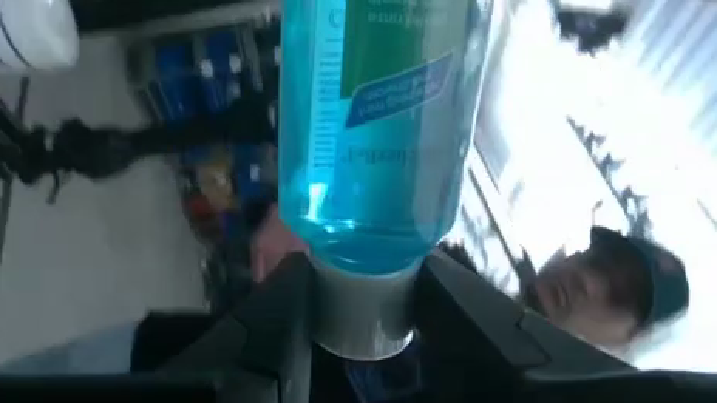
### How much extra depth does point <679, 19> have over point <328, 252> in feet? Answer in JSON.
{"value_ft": 6}

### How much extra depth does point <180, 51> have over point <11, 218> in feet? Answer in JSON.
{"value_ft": 8}

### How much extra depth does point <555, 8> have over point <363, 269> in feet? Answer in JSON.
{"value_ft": 9}

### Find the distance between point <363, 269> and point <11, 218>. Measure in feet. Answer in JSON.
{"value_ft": 9}

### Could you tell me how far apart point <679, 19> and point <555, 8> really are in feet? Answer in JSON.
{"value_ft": 3}

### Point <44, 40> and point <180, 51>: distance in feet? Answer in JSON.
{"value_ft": 15}

